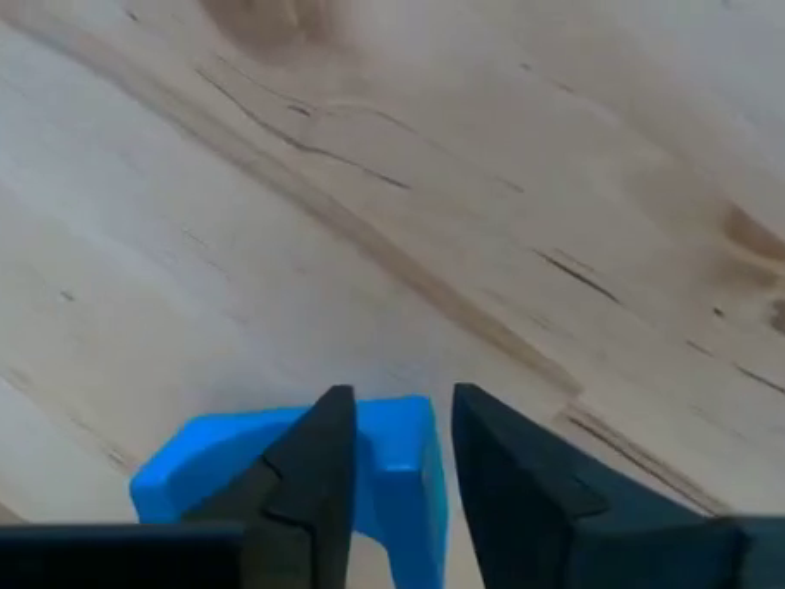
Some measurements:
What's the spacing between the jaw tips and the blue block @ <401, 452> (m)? The fingertips are 0.011 m from the blue block @ <401, 452>.
